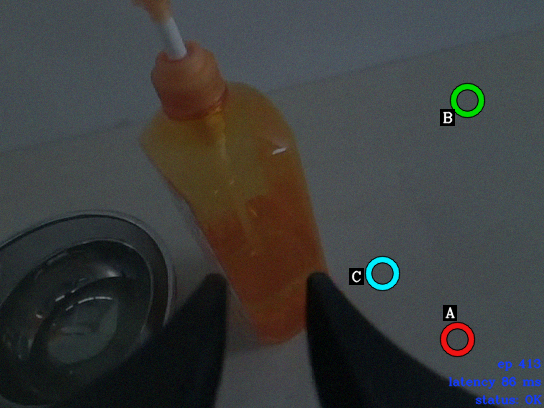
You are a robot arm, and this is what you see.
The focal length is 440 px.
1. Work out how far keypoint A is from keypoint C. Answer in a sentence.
The actual distance between keypoint A and keypoint C is close to 3.0 inches.
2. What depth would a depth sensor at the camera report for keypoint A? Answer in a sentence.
Relative to the camera, keypoint A sits at a depth of 13.4 inches.
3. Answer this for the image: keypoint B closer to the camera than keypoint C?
no
